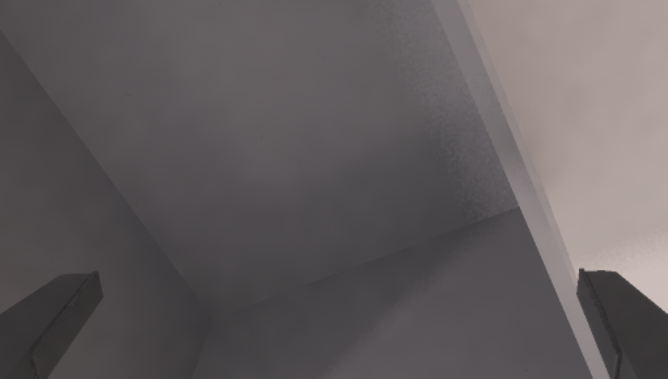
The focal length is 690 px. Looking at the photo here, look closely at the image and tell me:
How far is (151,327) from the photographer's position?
0.208m

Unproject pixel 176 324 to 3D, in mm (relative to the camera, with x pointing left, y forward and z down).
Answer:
(48, 220, 41)

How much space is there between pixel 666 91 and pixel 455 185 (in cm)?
6.7

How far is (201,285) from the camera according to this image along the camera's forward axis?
0.766ft

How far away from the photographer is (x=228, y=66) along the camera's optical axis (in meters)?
0.194

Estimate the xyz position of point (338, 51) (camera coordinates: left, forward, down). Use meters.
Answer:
(-0.001, 0.189, -0.038)

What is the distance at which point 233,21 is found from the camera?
18.7cm

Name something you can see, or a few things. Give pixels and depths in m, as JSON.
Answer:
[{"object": "bin", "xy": [201, 158], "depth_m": 0.209}]

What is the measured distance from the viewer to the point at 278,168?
0.209 meters

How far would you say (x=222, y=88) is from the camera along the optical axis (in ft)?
0.647

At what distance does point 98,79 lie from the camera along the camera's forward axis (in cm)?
19.9

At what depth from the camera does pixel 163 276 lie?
22.3 cm
